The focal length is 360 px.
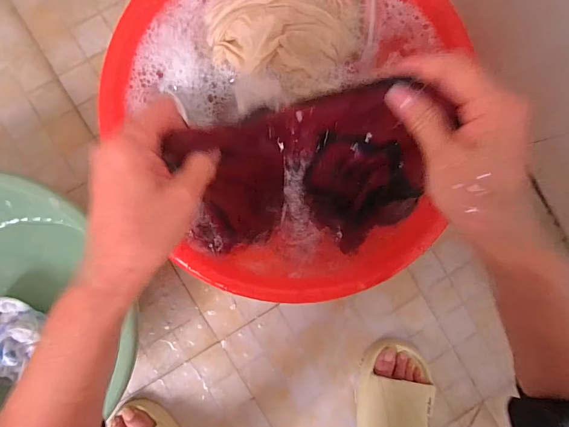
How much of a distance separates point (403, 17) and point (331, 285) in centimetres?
33.1

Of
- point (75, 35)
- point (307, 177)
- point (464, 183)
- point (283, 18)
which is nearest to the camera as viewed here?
point (464, 183)

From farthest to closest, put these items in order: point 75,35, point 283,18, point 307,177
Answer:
point 75,35 → point 283,18 → point 307,177

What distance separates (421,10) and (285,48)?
17.9cm

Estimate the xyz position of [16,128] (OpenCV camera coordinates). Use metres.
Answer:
(-0.385, -0.122, 0.515)

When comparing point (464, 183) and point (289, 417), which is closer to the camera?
point (464, 183)

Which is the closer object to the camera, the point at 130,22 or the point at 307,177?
the point at 307,177

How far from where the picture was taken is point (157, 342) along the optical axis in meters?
0.537

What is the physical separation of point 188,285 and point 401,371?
339 millimetres

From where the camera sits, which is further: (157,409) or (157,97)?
(157,409)

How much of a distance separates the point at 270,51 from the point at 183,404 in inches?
19.78

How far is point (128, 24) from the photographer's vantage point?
0.396 meters

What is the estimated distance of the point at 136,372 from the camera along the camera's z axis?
531 millimetres

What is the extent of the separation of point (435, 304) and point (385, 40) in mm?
390

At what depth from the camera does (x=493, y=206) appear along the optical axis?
20.5 cm

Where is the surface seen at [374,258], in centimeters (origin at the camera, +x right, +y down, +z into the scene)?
(10.5, 5.3, 42.0)

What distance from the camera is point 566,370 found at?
0.736ft

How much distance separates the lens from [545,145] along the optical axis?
690 mm

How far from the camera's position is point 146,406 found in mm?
529

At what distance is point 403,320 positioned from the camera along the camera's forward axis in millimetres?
558

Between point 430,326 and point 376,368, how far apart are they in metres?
0.111

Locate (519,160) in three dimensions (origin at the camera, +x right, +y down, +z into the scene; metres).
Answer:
(0.129, -0.029, 0.198)

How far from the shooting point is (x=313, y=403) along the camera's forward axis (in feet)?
1.806
